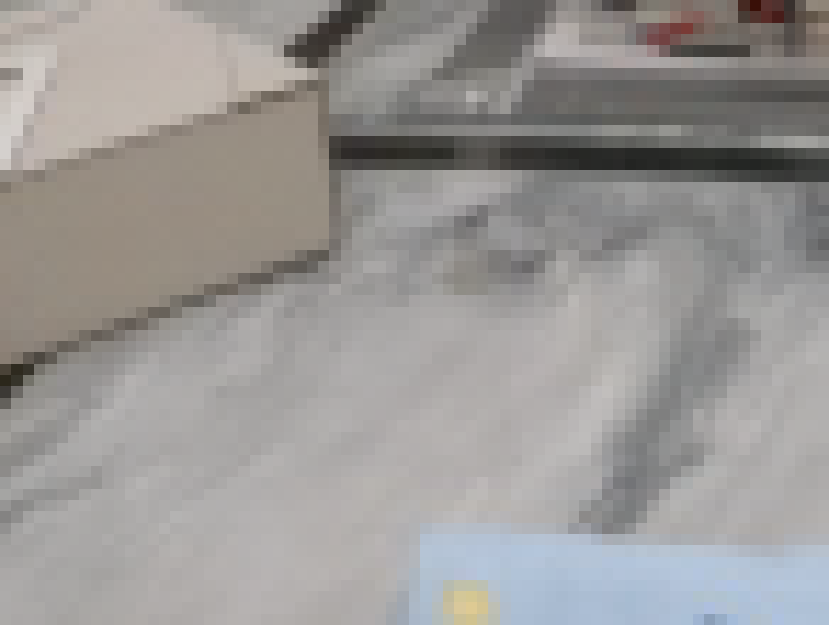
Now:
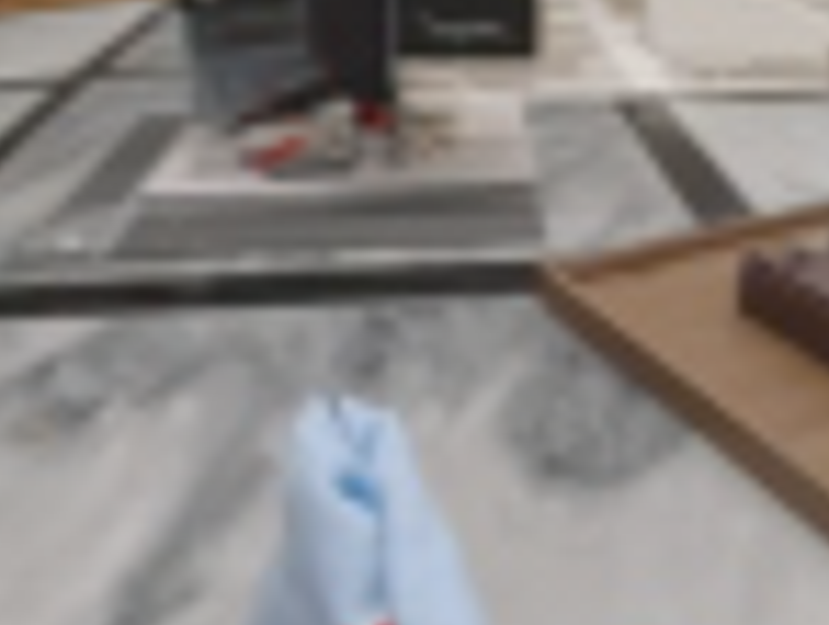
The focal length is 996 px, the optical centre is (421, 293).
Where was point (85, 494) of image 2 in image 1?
[549, 347]
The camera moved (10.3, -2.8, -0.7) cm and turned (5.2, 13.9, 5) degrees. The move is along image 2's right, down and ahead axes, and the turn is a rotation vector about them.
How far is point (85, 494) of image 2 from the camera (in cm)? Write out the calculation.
In image 1: (549, 347)
Lens distortion: too large to triangulate
Depth ≈ 40.6 cm
